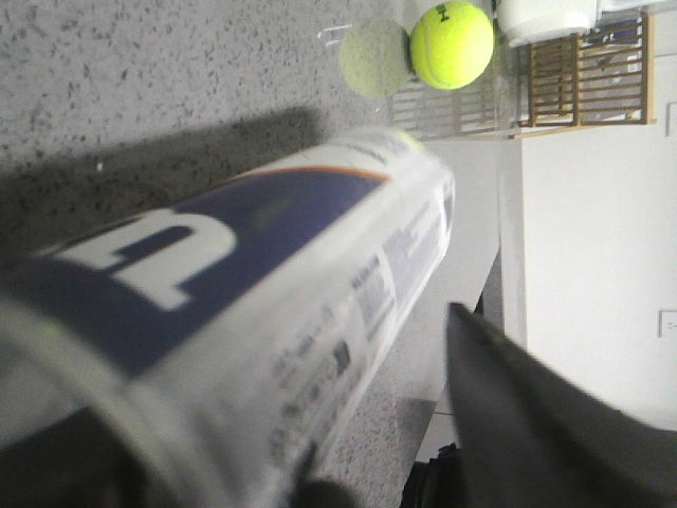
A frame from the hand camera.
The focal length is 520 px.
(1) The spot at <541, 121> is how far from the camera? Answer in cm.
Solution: ~118.7cm
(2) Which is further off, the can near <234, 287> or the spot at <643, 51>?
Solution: The spot at <643, 51>
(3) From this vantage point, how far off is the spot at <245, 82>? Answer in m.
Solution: ~0.202m
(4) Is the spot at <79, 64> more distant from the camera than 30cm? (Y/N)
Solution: N
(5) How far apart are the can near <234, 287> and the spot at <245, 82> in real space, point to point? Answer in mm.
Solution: ~126mm
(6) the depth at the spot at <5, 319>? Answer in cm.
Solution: ~8.5cm
